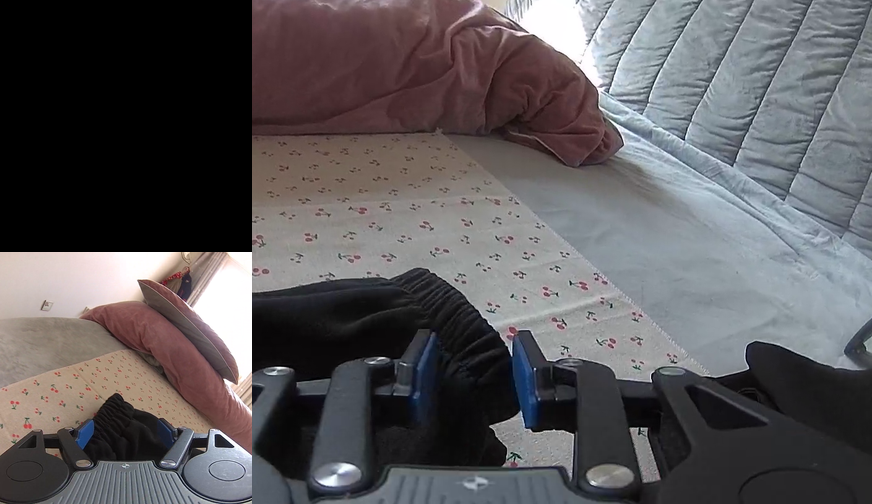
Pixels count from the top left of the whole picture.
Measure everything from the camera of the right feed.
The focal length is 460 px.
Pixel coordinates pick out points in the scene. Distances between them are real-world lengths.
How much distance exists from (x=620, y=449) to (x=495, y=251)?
0.354m

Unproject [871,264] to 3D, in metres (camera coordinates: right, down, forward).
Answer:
(0.534, 0.027, 0.657)

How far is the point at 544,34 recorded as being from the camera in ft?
4.356

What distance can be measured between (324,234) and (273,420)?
317mm

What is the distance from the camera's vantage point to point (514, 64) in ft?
2.225

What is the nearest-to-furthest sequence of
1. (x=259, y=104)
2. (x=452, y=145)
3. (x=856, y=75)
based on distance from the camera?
(x=259, y=104) → (x=452, y=145) → (x=856, y=75)

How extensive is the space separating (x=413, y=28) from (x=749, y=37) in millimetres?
692

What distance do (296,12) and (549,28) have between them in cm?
100.5

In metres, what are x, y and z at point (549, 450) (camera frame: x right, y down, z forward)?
(-0.004, 0.110, 0.240)

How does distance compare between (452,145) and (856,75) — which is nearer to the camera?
(452,145)

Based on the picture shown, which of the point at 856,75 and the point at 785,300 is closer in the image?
the point at 785,300

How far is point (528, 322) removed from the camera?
33.9 cm

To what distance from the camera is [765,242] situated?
691 millimetres

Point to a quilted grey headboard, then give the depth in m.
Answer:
(799, 72), 0.775 m

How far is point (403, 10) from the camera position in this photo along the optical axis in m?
0.576

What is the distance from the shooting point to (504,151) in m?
0.658

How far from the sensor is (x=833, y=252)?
696 mm

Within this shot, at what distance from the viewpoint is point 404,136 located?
58.9cm
